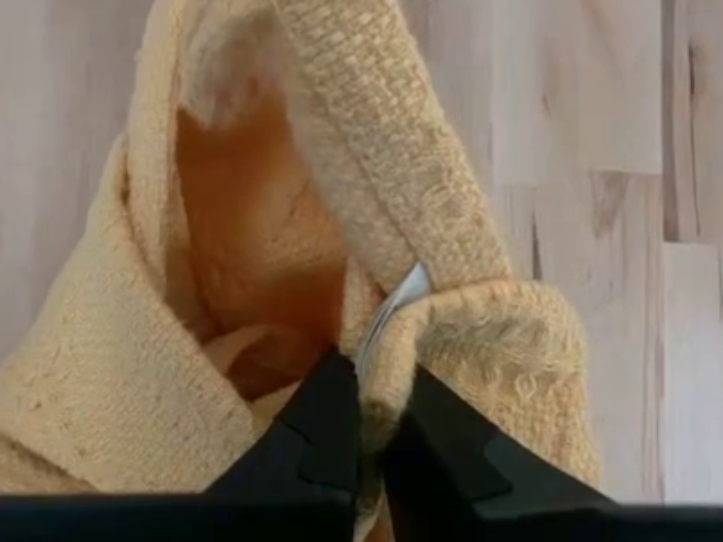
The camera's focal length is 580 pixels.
the spot at (618, 282) depth estimate (mm): 263
the spot at (496, 61)/the towel at (460, 352) closer to camera: towel at (460, 352)
viewer distance to the spot at (313, 81) (mm): 87
distance camera to the spot at (526, 133) (mm): 251
